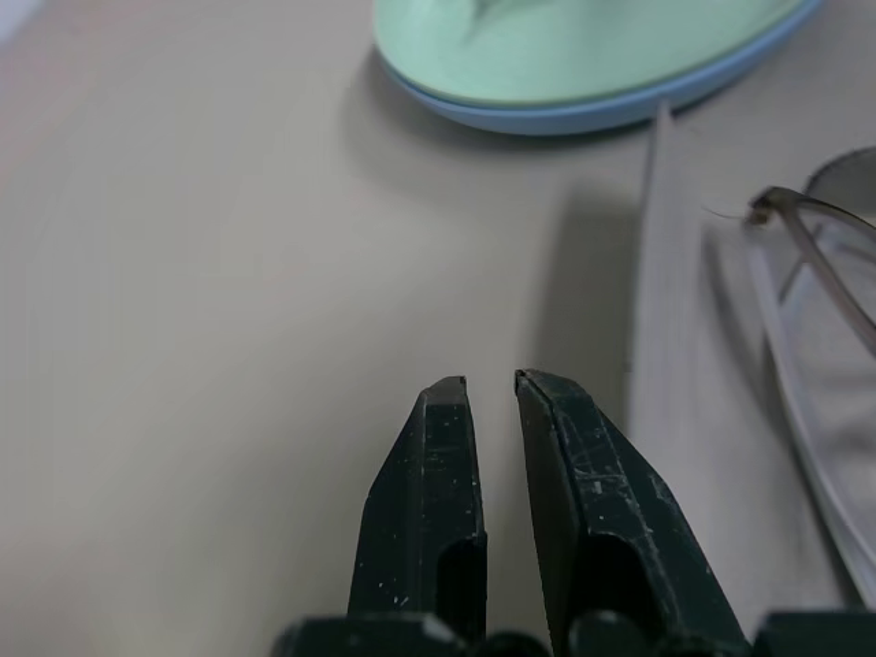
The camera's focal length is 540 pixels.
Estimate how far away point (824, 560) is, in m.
0.124
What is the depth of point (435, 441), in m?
0.074
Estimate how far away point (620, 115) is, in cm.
18.6
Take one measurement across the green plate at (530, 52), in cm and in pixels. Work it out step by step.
True span ≈ 13.6 cm
Edge pixels: (381, 52), (727, 52)
Apparent span = 727 - 381 = 346 px
